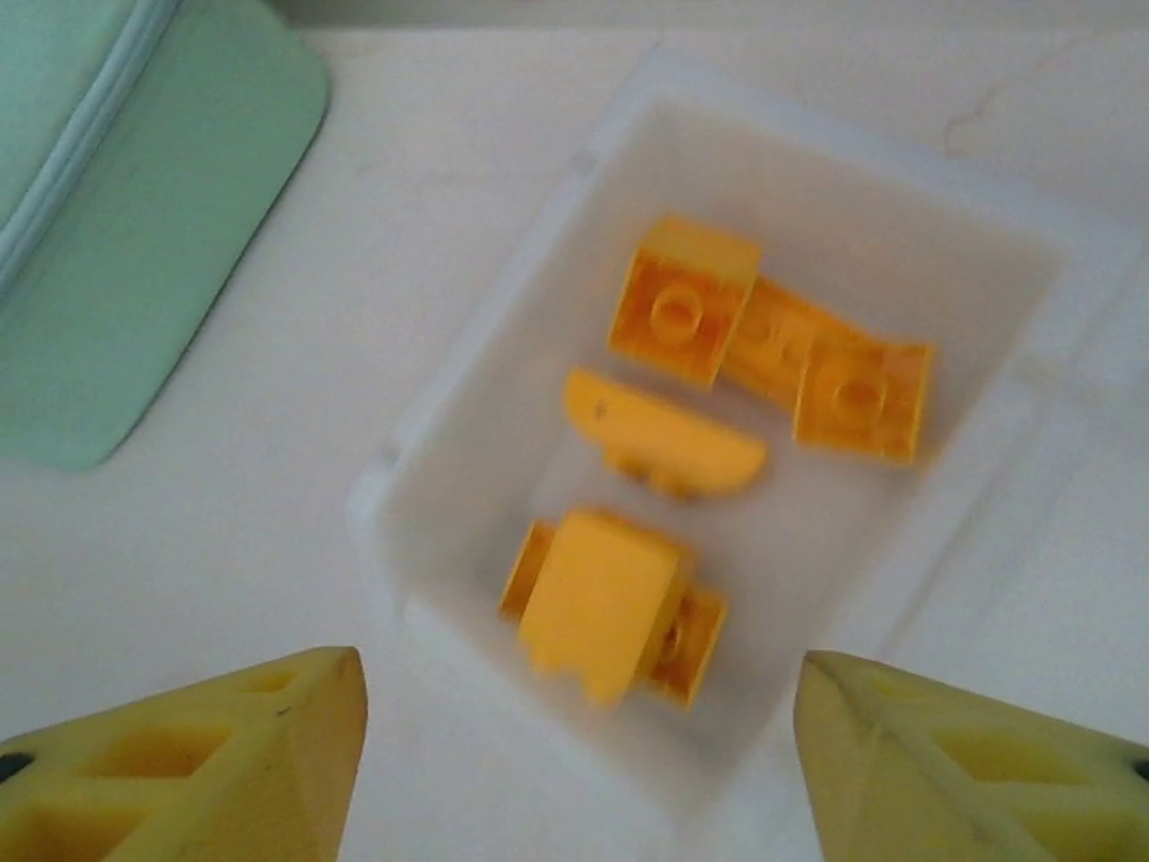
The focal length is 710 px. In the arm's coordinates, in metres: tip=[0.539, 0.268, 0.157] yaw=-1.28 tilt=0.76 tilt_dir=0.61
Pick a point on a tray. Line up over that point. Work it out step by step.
Tray: at (386, 521)
Where the gripper would land: (691, 645)
Error right in the image ~ -0.072 m
Error up in the image ~ 0.031 m
Image right, in the arm's axes = (cos(yaw), sin(yaw)) = (cos(-1.28), sin(-1.28)) = (0.287, -0.958)
Image up, in the arm's axes = (-sin(yaw), cos(yaw)) = (0.958, 0.287)
Move = error right * image right + error up * image up = -0.072 * (0.287, -0.958) + 0.031 * (0.958, 0.287) = (0.009, 0.078) m
Target = tip + move = (0.539, 0.268) + (0.009, 0.078) = (0.548, 0.346) m
Distance to move = sqrt(0.009**2 + 0.078**2) = 0.079 m
Already lined up (within 0.02 m)? 0.079 >= 0.02, so no
